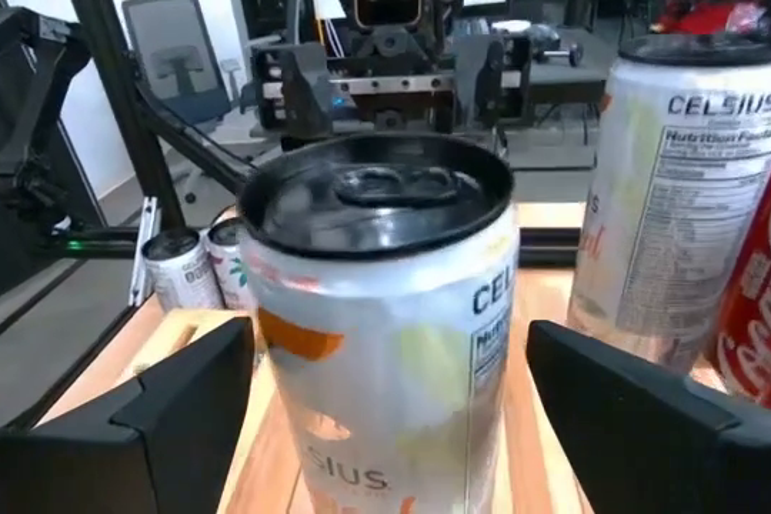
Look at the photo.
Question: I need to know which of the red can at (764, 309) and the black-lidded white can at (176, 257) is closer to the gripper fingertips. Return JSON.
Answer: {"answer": "red can"}

